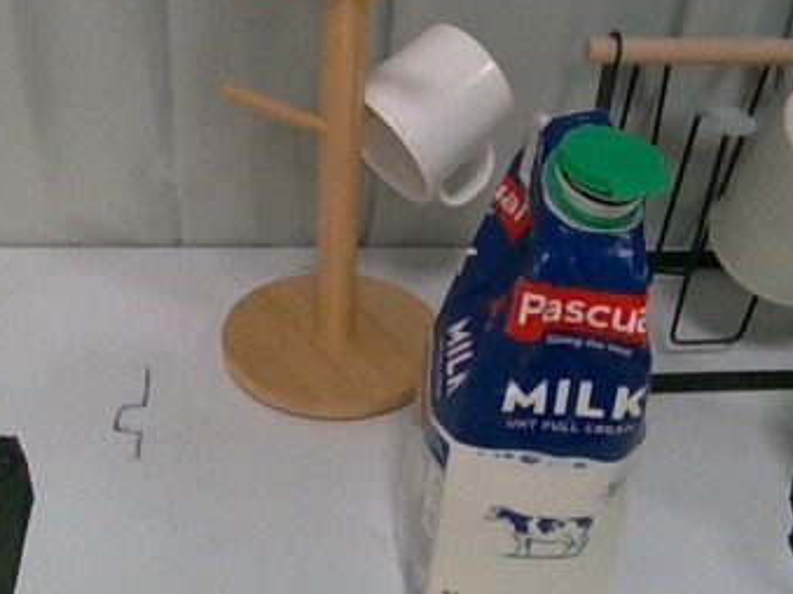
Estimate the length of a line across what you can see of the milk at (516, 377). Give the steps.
True size ≈ 7.6 cm
Opposite edges: (427, 357), (646, 408)
Apparent size = √((646 - 427)² + (408 - 357)²) = 225 px
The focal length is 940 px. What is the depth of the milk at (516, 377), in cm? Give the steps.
Distance = focal length · true size / apparent size = 940 · 7.6 / 225 = 31.8 cm
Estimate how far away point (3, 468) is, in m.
0.09
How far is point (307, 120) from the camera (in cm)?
44.6
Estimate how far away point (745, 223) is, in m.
0.47
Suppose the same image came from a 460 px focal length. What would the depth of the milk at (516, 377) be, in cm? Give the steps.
Distance = focal length · true size / apparent size = 460 · 7.6 / 225 = 15.5 cm
